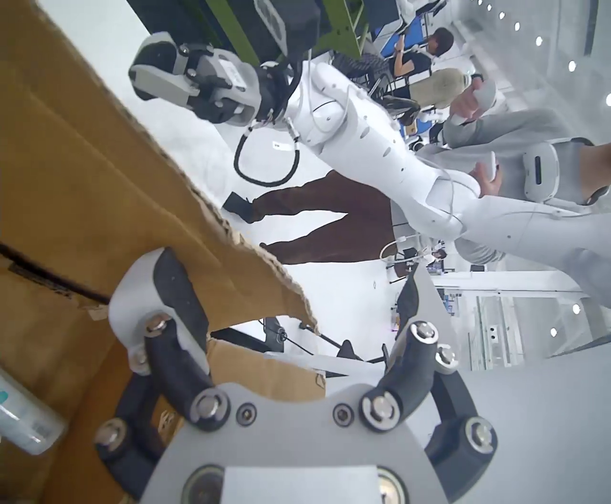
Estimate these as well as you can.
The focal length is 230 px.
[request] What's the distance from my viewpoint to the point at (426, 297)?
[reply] Depth: 3.8 in.
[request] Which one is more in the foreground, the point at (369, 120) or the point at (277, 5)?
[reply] The nearer one is the point at (277, 5).
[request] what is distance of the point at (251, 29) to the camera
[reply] It's 28.9 in away.
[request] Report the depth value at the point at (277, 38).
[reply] Maybe 7.6 in.
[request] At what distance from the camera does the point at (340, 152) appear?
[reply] The depth is 14.3 in.
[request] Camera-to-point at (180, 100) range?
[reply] I'd say 8.1 in.
